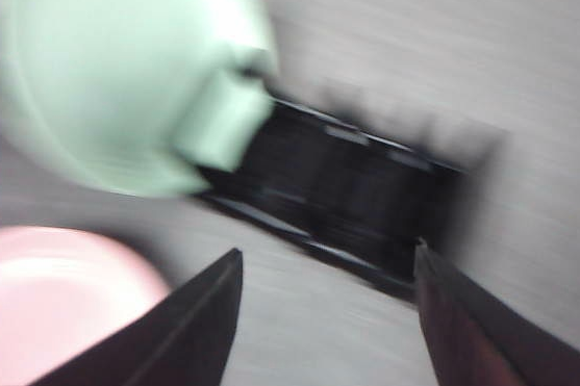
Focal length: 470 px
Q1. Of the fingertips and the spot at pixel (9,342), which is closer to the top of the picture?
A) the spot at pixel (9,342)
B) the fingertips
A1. B

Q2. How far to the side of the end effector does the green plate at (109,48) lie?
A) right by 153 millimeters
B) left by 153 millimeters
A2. B

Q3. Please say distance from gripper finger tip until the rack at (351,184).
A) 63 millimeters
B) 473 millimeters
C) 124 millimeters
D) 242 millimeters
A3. D

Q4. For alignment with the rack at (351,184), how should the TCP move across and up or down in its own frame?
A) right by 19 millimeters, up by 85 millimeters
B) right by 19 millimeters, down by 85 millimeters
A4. B

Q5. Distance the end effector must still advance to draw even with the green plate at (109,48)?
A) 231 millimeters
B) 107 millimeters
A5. A

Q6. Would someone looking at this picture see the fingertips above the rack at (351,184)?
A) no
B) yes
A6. A

